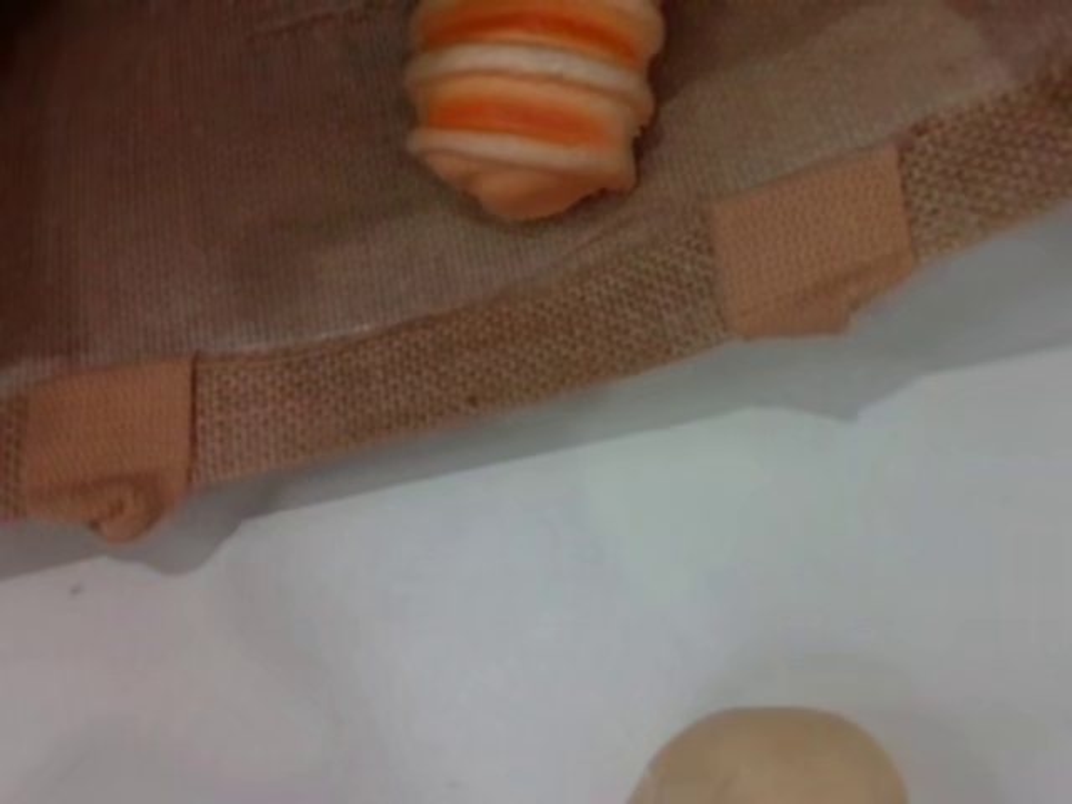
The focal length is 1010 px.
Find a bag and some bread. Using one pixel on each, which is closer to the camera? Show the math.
Bag: at (243, 292), depth ≈ 24.4 cm
Bread: at (530, 92), depth ≈ 21.5 cm
Depths: 21.5 < 24.4
Closer to the camera: bread
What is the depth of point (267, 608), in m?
0.233
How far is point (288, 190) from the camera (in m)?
0.255
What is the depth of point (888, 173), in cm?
19.6
